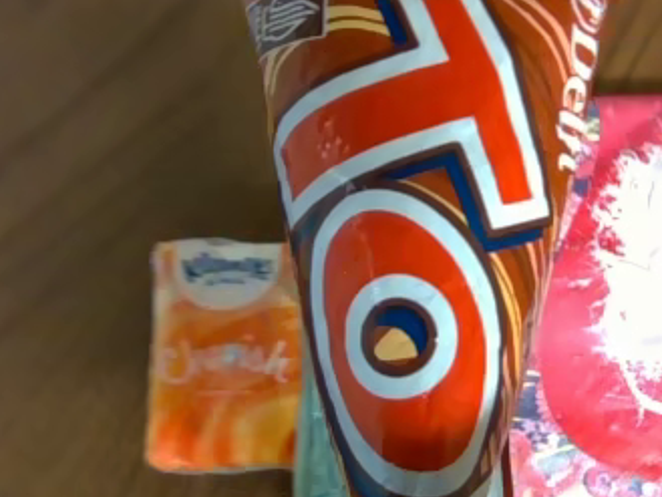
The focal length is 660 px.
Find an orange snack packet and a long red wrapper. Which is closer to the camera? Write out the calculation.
Orange snack packet: at (226, 381), depth ≈ 20.0 cm
Long red wrapper: at (427, 65), depth ≈ 6.9 cm
Comparison: 6.9 < 20.0
Closer: long red wrapper
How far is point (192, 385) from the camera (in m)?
0.20
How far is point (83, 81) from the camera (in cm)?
25.5
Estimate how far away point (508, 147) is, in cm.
6.8
